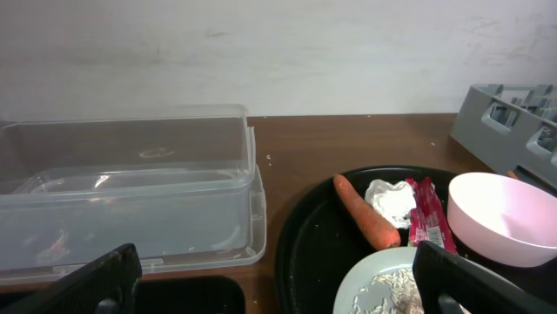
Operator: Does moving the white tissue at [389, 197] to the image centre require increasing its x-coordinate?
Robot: No.
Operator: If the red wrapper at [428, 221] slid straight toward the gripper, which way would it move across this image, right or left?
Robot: Left.
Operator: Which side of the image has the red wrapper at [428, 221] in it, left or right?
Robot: Right.
